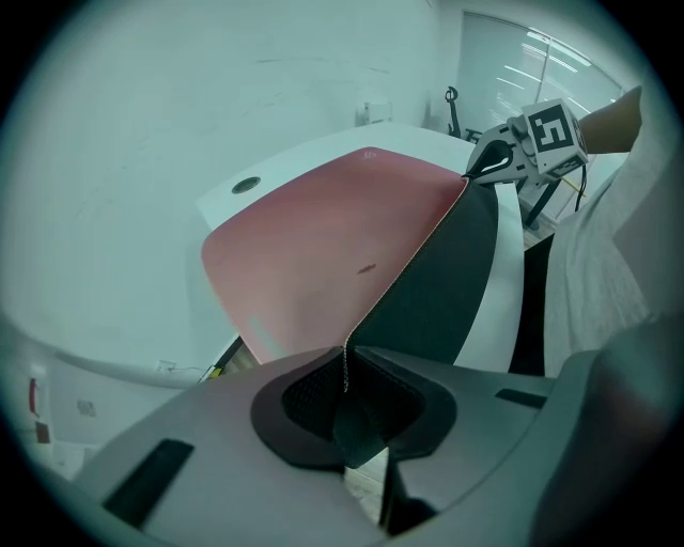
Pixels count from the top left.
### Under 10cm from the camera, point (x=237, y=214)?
no

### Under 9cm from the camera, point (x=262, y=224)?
no

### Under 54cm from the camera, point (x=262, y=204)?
yes

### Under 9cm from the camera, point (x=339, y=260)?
no

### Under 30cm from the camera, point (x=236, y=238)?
yes

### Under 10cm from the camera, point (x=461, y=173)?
no

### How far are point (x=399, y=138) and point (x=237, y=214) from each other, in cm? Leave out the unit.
53.6

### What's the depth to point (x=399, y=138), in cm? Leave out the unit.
42.7

